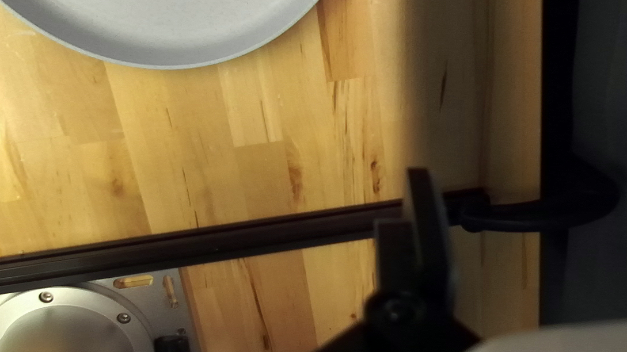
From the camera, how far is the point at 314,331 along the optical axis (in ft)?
1.61

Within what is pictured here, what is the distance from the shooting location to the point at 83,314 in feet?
1.46

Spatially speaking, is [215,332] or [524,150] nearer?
[524,150]

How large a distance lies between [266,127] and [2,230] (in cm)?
20.0

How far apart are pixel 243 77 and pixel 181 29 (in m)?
0.05

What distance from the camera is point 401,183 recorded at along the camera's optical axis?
17.71 inches

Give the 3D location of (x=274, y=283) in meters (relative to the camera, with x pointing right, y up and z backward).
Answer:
(-0.030, -0.083, -0.471)

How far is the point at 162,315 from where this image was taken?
476 millimetres

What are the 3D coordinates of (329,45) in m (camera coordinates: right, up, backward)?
(0.011, 0.087, -0.411)

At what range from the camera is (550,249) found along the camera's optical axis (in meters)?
0.57

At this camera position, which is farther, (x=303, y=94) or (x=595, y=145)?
(x=595, y=145)

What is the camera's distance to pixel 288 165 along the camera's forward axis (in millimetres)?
440

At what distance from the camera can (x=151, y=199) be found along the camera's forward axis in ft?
1.45

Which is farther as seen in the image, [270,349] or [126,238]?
[270,349]

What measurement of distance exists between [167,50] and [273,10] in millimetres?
72

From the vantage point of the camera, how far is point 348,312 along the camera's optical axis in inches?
19.13

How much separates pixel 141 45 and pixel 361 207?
187 millimetres

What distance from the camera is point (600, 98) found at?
1.564ft

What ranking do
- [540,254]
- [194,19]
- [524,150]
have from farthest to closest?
[540,254] > [524,150] > [194,19]

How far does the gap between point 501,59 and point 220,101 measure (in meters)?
0.20

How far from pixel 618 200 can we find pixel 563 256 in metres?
0.15

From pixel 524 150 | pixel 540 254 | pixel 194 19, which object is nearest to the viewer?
pixel 194 19

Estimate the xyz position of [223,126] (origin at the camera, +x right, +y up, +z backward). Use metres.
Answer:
(-0.061, 0.034, -0.427)
